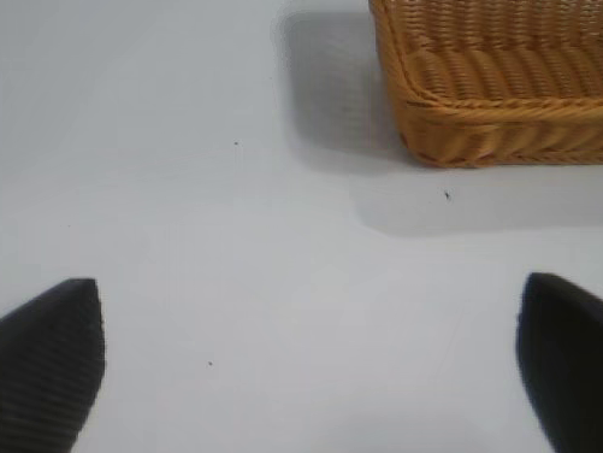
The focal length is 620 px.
1. Is the surface at (361, 407) out past 20 centimetres from the camera? True or false?
true
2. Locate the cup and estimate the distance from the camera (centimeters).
cup not found
3. Locate the basket and estimate the distance from the camera (centimeters).
(527, 116), 39.6 centimetres
4. Say the depth of the surface at (376, 357). In centimeters, please.
38.7 centimetres
